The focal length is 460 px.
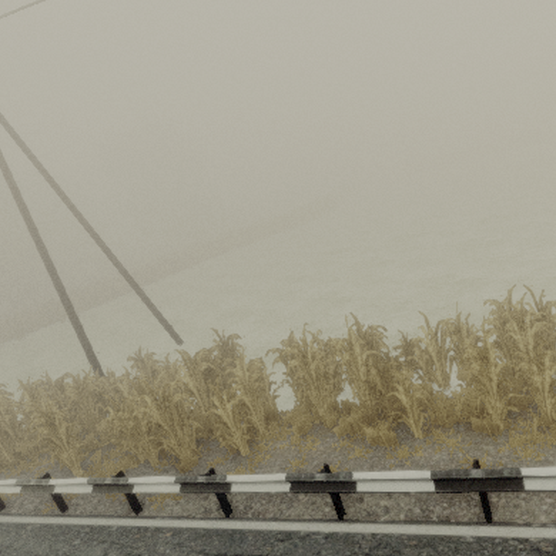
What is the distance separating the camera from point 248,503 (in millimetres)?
7330

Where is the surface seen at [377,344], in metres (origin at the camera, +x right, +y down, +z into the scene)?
(2.20, 1.48, 9.79)

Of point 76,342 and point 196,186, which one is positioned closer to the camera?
point 76,342

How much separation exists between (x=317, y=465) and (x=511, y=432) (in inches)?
129

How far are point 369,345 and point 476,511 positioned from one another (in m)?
4.67

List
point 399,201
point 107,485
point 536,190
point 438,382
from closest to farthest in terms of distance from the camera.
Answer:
point 107,485 < point 438,382 < point 536,190 < point 399,201

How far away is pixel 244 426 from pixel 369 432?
2548 millimetres

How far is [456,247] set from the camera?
72.9 feet

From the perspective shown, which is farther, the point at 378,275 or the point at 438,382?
the point at 378,275

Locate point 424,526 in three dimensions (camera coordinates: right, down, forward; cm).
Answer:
(186, 318, 542)

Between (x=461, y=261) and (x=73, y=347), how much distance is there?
23.9 meters

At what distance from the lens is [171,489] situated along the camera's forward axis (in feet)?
23.5

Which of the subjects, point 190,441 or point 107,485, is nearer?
point 107,485

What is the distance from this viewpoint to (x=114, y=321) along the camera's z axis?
34.2m

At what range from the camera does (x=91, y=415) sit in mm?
12467

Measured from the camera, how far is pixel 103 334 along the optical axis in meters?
30.9

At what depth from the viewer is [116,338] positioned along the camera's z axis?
28.2 m

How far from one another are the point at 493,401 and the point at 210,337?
1559 cm

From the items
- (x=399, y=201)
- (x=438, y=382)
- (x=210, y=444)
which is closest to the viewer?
(x=438, y=382)

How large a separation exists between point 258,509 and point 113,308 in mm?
34721

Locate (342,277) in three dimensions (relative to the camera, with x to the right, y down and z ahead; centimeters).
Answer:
(347, 4, 2377)

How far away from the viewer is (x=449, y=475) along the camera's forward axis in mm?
5034
